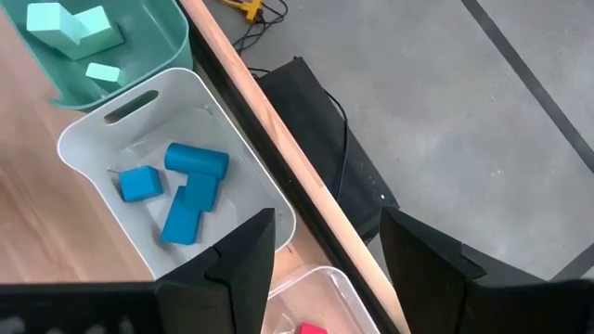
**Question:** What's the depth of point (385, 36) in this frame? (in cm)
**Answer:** ~137.7 cm.

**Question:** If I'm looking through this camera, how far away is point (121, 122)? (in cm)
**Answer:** ~29.5 cm.

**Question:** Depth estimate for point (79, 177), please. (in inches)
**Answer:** ~12.8 in.

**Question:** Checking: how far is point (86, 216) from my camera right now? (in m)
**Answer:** ~0.320 m.

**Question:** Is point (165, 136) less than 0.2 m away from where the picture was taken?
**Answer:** No.

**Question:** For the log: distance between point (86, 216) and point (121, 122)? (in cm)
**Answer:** ~11.4 cm.

